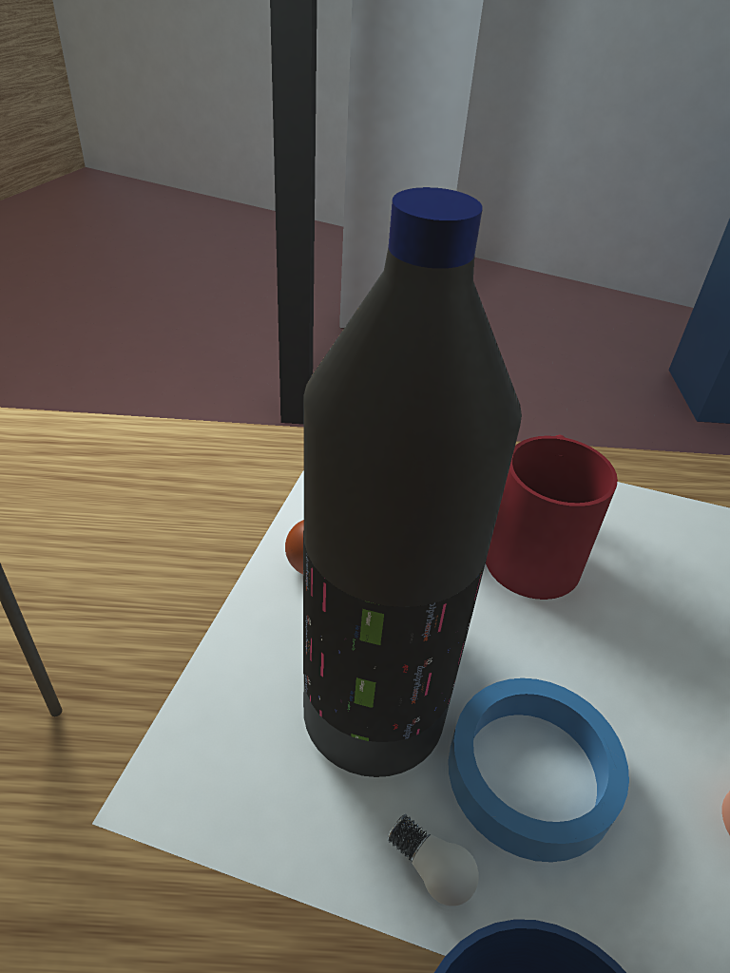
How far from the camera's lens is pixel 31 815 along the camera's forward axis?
37.9cm

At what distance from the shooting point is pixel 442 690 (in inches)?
14.50

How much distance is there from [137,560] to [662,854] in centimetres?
38.6

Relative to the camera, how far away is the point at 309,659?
37.2cm

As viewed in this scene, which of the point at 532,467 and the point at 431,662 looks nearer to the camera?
the point at 431,662

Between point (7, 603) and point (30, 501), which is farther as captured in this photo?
point (30, 501)

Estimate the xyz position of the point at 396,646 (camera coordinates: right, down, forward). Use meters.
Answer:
(0.015, 0.073, 0.322)

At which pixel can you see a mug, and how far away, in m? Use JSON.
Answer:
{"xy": [547, 528], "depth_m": 0.467}

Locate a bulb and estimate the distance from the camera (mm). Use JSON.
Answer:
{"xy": [436, 862], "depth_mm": 349}

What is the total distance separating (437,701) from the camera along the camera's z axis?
37.3cm

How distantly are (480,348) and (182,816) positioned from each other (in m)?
0.299

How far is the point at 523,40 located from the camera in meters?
2.437

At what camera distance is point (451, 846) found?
14.01 inches

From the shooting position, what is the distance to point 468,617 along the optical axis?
0.340 m

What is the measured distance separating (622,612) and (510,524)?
0.357 ft

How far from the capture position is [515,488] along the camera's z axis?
1.539 ft

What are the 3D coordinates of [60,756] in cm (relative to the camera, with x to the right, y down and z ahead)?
(-17.5, 15.5, 40.4)

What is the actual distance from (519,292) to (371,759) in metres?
2.595

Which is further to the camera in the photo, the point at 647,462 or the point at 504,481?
the point at 647,462
